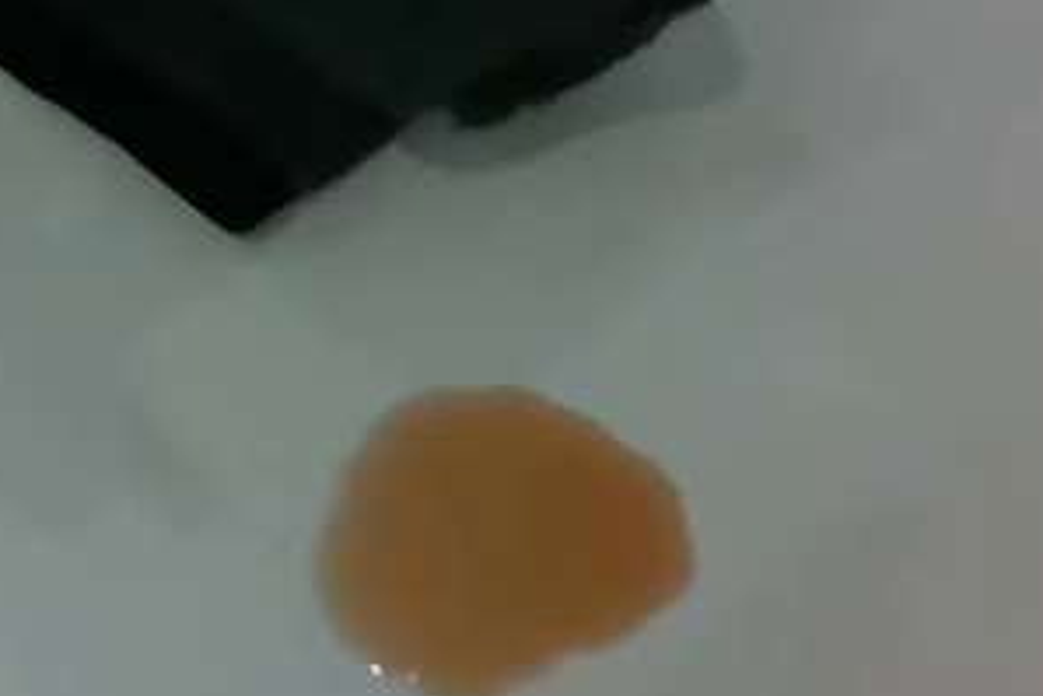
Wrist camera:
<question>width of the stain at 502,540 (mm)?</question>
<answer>43</answer>
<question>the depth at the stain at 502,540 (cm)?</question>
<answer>26.3</answer>
